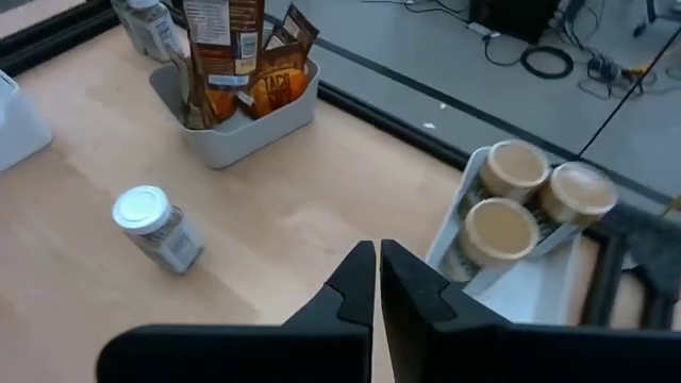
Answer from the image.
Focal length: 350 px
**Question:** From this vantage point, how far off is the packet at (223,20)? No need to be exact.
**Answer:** about 34 centimetres

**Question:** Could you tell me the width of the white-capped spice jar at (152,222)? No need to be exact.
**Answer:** about 5 centimetres

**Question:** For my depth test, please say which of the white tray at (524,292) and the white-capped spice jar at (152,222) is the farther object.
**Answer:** the white tray

